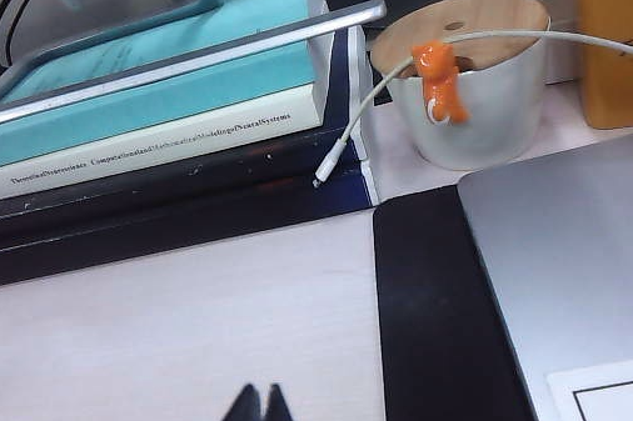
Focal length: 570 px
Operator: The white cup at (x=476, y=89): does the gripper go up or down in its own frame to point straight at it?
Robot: down
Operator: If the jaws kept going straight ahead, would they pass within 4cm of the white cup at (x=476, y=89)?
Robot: nope
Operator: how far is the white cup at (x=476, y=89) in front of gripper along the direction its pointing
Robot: 0.235m
